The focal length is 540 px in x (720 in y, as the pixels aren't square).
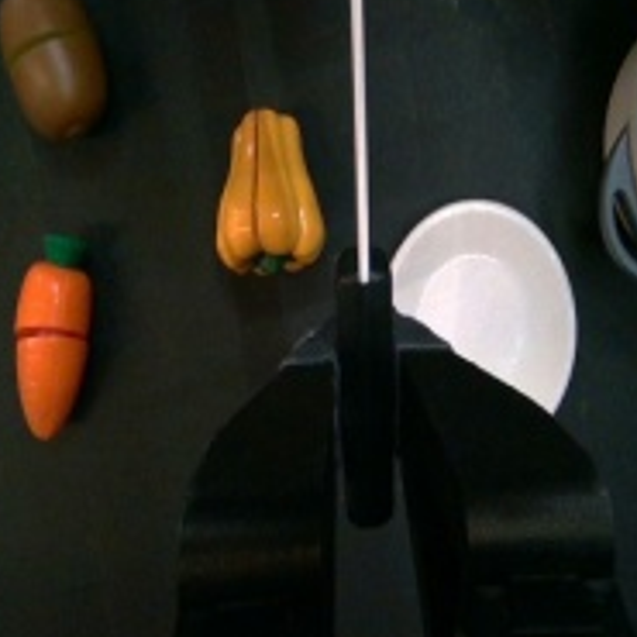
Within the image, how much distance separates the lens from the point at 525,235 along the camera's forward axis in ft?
0.90

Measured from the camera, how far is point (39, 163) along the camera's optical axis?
11.64 inches

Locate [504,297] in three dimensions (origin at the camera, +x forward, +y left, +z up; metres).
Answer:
(0.279, -0.097, 0.008)

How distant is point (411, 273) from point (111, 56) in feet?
0.61

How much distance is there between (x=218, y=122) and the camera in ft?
0.94

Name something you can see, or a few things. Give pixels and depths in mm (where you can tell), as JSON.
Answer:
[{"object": "blade", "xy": [359, 84]}, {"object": "orange pepper", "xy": [273, 191], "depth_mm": 260}, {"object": "carrot", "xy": [56, 335], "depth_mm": 277}, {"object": "white plate", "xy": [487, 301], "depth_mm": 279}, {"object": "brown potato", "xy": [49, 53], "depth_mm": 257}]

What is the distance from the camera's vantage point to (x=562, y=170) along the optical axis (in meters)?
0.28

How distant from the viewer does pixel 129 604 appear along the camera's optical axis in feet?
0.98

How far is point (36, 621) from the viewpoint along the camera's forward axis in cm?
30.4

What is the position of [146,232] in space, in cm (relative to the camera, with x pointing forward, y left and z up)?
(29.2, 9.2, 3.5)

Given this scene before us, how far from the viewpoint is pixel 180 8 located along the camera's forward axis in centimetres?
28.7

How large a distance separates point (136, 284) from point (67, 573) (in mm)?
123

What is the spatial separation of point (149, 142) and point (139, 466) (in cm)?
13.1

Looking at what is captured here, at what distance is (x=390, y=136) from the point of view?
28.2 centimetres

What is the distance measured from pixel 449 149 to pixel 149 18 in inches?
6.70
